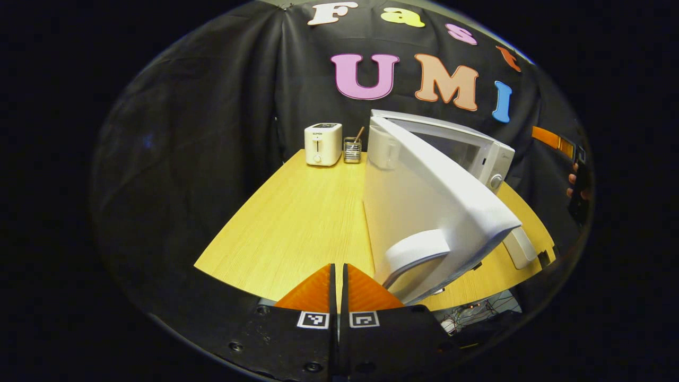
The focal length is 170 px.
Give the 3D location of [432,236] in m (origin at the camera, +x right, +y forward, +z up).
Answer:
(0.065, 0.103, -0.033)

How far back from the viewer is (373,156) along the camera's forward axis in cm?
31.3

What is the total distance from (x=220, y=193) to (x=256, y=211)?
0.293 metres

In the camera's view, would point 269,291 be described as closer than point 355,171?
Yes

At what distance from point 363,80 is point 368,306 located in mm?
853

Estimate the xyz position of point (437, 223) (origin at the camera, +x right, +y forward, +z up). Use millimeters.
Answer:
(71, 108, -24)

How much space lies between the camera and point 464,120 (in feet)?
1.934

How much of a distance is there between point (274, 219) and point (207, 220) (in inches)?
14.61

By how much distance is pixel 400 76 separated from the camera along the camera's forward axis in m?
0.548

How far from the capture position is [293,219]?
1.245ft

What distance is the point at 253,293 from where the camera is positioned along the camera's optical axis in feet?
0.690

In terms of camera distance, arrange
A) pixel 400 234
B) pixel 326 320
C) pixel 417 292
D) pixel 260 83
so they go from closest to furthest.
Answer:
pixel 326 320
pixel 417 292
pixel 400 234
pixel 260 83

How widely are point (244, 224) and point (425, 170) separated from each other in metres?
0.388

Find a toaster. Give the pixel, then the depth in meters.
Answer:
[322, 144], 0.568 meters

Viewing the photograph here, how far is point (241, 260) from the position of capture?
267 mm

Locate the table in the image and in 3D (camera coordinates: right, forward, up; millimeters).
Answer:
(297, 213), at (-103, 402, -51)

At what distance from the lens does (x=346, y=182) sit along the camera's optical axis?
529mm

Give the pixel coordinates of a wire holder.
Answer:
[351, 150]

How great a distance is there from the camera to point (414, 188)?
0.497 feet

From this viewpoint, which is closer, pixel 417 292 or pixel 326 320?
pixel 326 320
